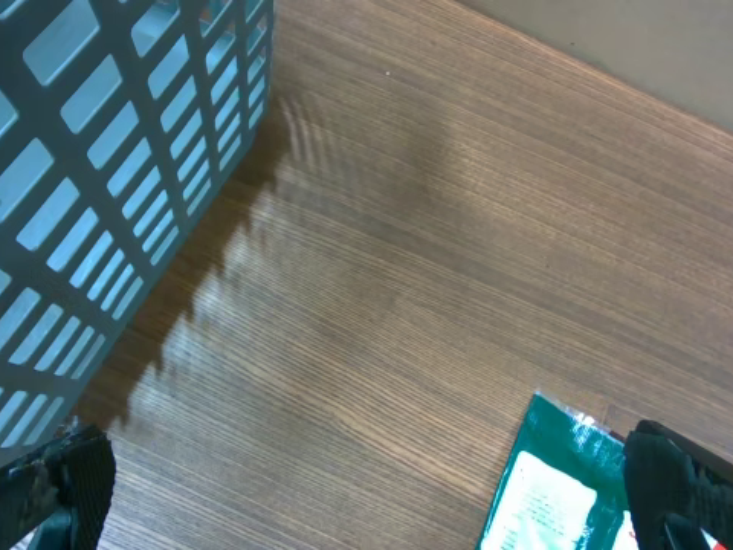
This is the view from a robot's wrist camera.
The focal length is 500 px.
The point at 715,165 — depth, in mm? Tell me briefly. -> Looks like 422 millimeters.
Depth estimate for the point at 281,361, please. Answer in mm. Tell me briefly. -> Close to 325 millimeters.
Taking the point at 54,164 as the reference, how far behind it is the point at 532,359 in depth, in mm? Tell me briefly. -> I'd say 182 millimeters.
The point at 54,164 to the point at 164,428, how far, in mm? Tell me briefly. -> Estimated: 194 millimeters.
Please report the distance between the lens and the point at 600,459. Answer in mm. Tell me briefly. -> 317 millimeters from the camera.
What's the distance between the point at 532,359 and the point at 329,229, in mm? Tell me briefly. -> Roughly 170 millimeters.
